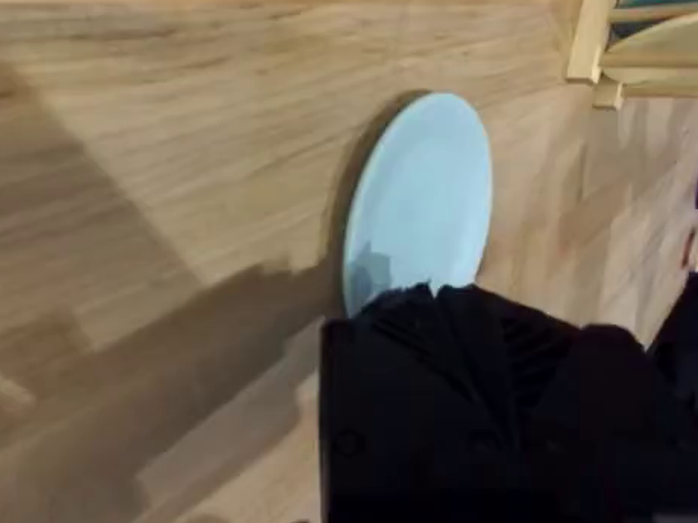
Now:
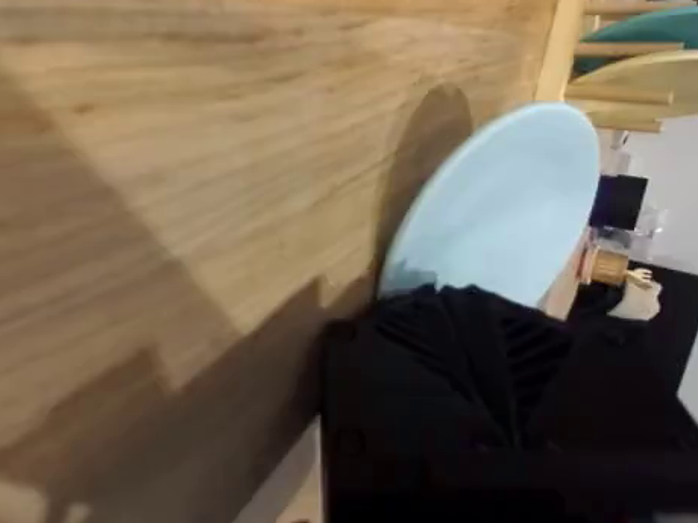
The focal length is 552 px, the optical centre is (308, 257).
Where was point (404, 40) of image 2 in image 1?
[354, 22]
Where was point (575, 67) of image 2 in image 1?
[611, 34]
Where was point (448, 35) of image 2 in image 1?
[417, 14]
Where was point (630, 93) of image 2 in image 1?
[669, 57]
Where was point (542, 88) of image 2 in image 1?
[574, 59]
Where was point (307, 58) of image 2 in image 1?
[230, 45]
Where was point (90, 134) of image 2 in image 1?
[10, 113]
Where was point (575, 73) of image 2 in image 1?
[611, 40]
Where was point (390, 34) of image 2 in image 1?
[335, 18]
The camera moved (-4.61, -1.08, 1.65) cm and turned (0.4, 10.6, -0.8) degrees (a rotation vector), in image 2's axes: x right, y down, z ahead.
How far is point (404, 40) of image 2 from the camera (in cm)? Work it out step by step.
Same point in image 1: (354, 22)
Lens distortion: small
Without the rotation = (354, 22) rotated by (-0.4, -10.6, 0.8) degrees = (255, 26)
Disparity in x = 255 - 404 = -149 px
Pixels from centre = 255 - 308 = -53 px
Depth = (focal length * move right - pixels from centre * move ahead) / disparity = (552 * (-4.61) - (-53) * 1.65) / (-149) = (-2544.72 - (-87.45)) / (-149) = -2457.27 / (-149) = 16.5 cm
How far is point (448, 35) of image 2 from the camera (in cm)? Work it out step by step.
Same point in image 1: (417, 14)
Lens distortion: small
Without the rotation = (417, 14) rotated by (-0.4, -10.6, 0.8) degrees = (317, 24)
Disparity in x = 317 - 448 = -131 px
Pixels from centre = 317 - 308 = 9 px
Depth = (focal length * move right - pixels from centre * move ahead) / disparity = (552 * (-4.61) - 9 * 1.65) / (-131) = (-2544.72 - 14.85) / (-131) = -2559.57 / (-131) = 19.5 cm
